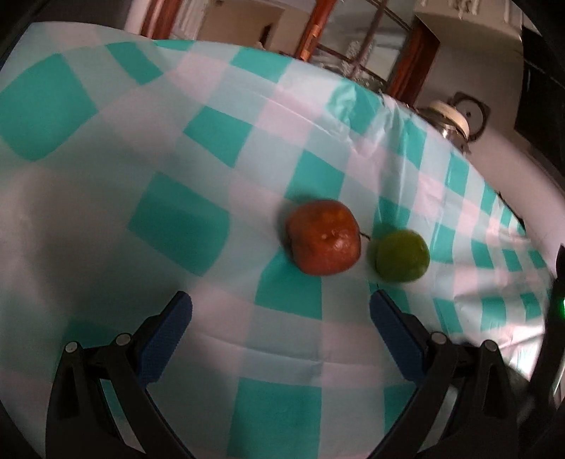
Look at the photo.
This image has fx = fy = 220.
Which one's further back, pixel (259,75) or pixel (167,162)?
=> That's pixel (259,75).
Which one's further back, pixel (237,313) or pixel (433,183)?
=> That's pixel (433,183).
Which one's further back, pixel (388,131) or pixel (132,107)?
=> That's pixel (388,131).
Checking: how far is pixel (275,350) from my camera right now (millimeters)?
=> 128 millimeters.
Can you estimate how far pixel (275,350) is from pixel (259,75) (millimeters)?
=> They're about 239 millimeters apart.
